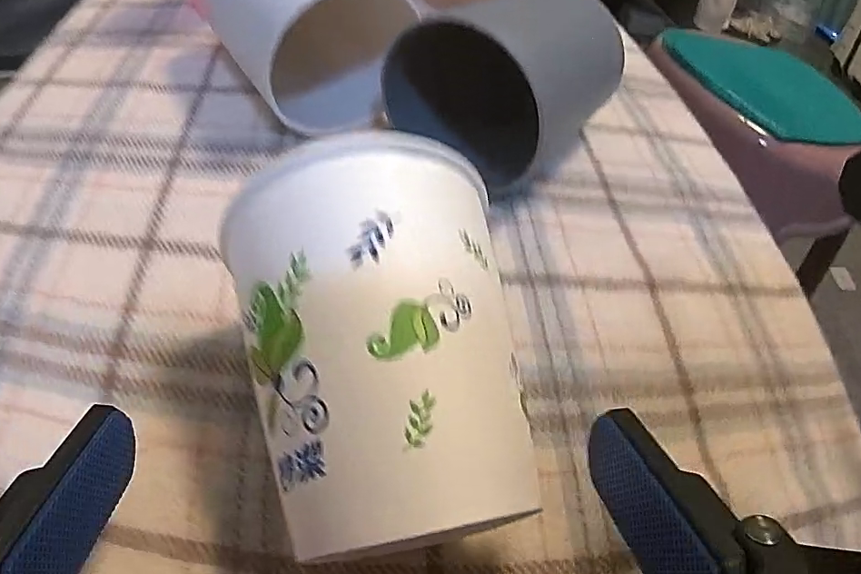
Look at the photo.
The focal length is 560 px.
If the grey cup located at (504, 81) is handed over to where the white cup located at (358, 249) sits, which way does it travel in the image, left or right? Left
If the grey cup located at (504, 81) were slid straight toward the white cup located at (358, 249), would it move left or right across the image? Left
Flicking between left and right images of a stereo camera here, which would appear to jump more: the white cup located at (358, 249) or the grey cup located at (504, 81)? The white cup
